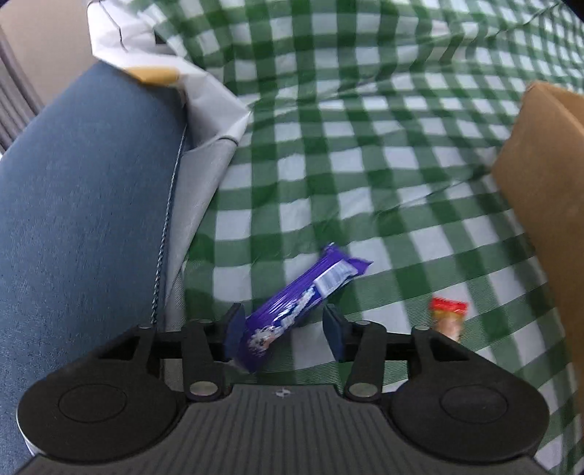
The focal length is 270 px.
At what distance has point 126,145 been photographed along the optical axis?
17.9cm

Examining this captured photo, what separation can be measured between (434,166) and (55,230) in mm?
328

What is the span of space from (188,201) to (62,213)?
12.9 cm

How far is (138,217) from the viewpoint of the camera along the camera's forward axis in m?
0.184

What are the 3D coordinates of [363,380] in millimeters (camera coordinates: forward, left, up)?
(64, -21, -36)

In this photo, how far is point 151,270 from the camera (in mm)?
190

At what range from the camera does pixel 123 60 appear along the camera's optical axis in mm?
190

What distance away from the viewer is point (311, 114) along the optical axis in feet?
1.034

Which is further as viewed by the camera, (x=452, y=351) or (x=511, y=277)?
(x=511, y=277)

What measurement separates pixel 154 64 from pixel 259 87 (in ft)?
0.613

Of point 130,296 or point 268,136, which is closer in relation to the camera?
point 130,296

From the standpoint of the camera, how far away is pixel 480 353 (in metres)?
0.156

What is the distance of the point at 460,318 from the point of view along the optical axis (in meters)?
0.167

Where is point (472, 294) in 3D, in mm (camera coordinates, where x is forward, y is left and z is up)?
(183, -156, -42)

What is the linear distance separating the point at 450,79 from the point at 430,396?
0.469m

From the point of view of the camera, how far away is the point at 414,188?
0.243 metres

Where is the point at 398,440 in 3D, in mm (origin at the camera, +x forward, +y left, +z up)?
(39, -22, -38)

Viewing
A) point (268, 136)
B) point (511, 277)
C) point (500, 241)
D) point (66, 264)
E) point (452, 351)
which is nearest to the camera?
point (452, 351)

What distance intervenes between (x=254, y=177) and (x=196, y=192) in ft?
0.217

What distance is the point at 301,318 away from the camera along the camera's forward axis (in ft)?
0.640

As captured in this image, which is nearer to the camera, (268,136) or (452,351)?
(452,351)

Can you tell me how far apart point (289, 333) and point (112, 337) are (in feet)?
0.397

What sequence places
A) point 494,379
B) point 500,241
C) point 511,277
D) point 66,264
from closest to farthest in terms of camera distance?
point 494,379
point 66,264
point 511,277
point 500,241
